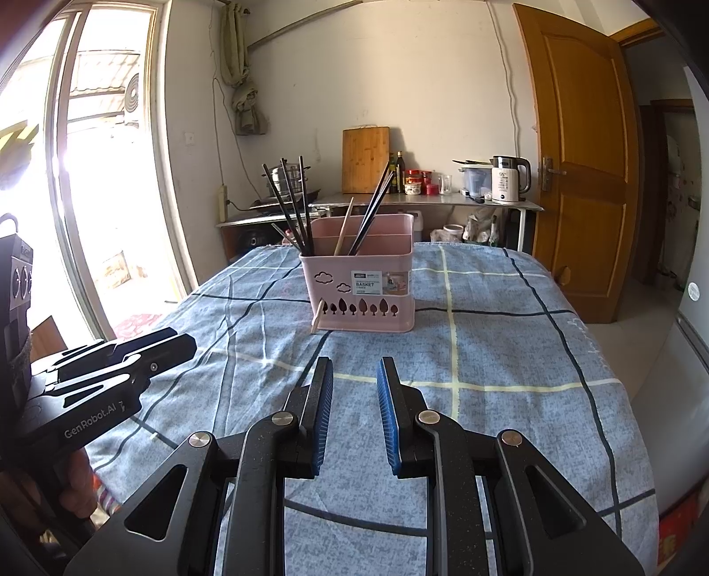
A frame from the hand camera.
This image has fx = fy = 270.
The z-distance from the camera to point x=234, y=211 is 5.5 feet.
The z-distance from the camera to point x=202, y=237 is 4.8 feet.
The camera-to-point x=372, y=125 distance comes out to 4.9 feet.
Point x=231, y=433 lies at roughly 0.8 feet from the camera.
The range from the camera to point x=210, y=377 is 1.0 feet.
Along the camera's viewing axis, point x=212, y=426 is 0.8 feet out.
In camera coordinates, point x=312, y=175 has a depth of 5.8 feet.
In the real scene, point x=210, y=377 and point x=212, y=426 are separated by 0.3 feet, point to point.
